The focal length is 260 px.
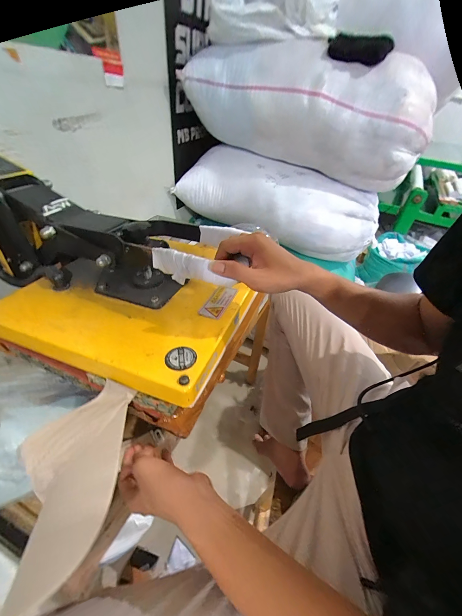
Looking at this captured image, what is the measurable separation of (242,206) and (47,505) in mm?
1115

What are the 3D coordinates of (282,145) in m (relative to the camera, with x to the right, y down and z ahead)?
(0.202, -0.640, 1.041)

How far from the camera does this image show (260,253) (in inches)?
13.71

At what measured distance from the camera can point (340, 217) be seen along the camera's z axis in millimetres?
1091

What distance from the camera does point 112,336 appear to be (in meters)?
0.385

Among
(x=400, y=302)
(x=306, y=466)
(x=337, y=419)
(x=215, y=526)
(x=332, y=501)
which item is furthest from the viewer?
(x=306, y=466)

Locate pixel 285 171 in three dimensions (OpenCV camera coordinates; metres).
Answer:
(0.230, -0.574, 1.111)

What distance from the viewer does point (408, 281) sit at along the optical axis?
4.937 ft

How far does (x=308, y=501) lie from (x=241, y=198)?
108.5 centimetres

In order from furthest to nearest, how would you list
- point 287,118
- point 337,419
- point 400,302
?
point 287,118, point 337,419, point 400,302

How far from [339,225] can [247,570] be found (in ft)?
3.714

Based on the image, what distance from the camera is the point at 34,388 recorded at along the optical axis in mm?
497

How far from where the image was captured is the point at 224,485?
1045mm

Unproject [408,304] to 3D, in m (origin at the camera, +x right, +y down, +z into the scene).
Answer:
(0.262, -0.005, 0.388)

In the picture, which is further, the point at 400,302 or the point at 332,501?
the point at 400,302

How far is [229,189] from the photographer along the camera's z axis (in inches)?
45.65

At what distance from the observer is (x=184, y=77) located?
0.979 meters

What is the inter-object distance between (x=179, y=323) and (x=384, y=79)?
1.071 metres

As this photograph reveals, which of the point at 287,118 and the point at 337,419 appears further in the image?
the point at 287,118

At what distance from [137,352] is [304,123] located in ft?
3.331

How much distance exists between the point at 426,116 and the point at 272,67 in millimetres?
593

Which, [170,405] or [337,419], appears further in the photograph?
[337,419]

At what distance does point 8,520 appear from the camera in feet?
1.166
